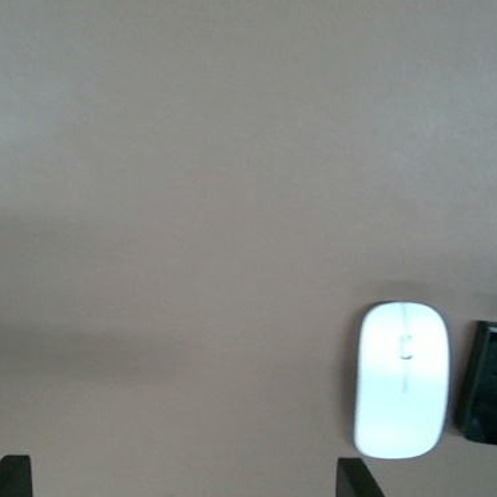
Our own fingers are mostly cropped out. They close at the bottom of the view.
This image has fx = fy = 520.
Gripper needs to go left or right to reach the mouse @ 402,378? right
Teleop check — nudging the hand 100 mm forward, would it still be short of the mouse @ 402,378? Yes.
